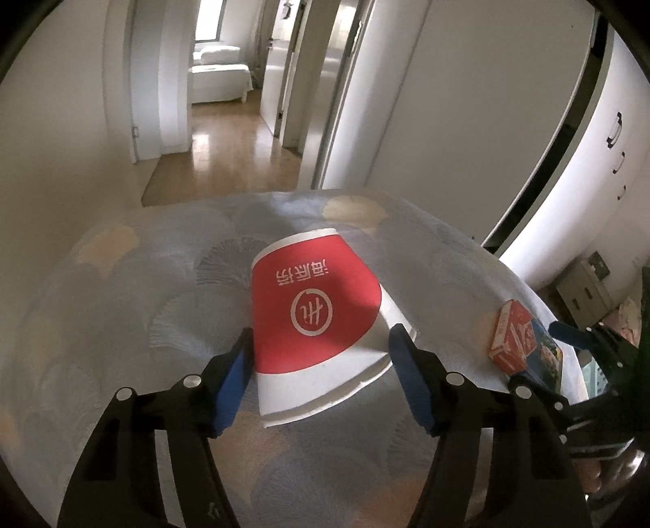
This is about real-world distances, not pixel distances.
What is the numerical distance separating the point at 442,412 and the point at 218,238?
16.8 cm

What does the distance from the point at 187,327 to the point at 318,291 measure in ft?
0.265

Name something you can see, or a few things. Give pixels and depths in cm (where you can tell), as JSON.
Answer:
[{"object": "pale blue patterned cloth", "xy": [142, 293], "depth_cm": 12.8}, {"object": "white cabinet", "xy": [588, 163]}]

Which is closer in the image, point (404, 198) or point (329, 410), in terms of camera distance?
point (329, 410)

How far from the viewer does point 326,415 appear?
0.117m

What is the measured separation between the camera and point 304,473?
0.095 meters

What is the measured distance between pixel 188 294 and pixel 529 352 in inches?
9.61

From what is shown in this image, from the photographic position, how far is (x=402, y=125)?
71.6 cm

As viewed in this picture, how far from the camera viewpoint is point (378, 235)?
0.674ft

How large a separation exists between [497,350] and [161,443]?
22.2 centimetres

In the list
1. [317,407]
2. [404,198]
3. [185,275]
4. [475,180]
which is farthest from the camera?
[404,198]

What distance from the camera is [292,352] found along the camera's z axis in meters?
0.104

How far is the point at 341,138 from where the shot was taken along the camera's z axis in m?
0.799

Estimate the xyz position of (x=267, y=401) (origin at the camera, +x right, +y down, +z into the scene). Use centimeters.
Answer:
(-2.6, 6.0, 10.1)

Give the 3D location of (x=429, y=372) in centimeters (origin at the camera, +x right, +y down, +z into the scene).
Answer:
(3.8, 3.8, 8.0)

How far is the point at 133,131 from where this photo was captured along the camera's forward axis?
132.1 cm

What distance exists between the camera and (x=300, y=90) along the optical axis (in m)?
1.594

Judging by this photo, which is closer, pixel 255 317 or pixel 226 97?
pixel 255 317
